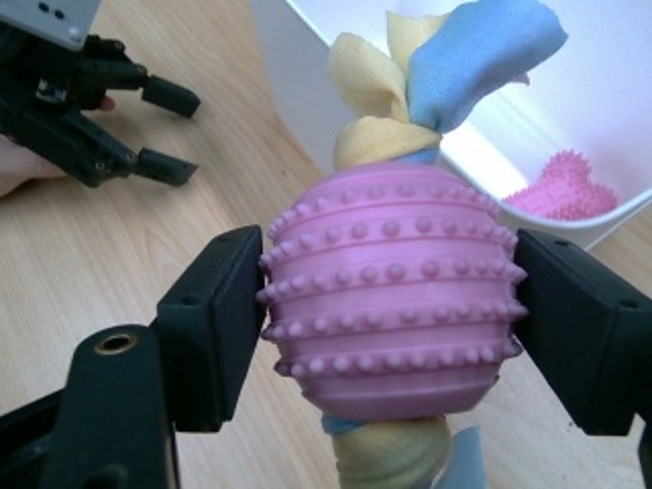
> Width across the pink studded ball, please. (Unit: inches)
2.0in.
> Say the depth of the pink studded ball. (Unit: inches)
3.0in.
